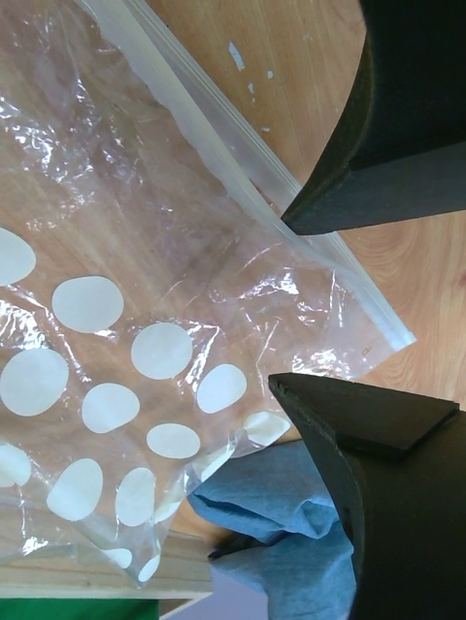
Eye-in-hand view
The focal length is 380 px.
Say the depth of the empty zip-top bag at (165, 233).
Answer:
Approx. 154 mm
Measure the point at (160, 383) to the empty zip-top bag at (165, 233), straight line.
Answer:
Approx. 79 mm
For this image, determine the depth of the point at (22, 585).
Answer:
Approx. 228 mm
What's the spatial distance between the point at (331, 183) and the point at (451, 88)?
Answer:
Approx. 36 mm
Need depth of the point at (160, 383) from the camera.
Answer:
Approx. 191 mm
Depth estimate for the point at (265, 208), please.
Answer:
Approx. 155 mm
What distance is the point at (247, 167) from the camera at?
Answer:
Approx. 146 mm
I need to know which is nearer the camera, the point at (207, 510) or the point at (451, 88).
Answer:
The point at (451, 88)
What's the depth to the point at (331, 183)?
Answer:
Approx. 91 mm
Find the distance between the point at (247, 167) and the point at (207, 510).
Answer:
Approx. 246 mm
